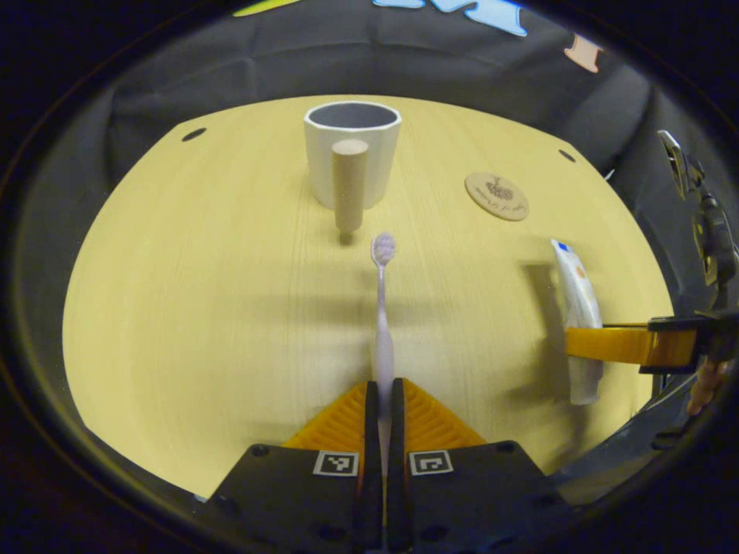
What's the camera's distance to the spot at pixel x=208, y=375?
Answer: The depth is 5.7 inches.
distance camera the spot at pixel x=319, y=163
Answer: Its depth is about 7.0 inches.
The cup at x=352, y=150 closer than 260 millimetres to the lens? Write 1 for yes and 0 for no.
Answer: 1
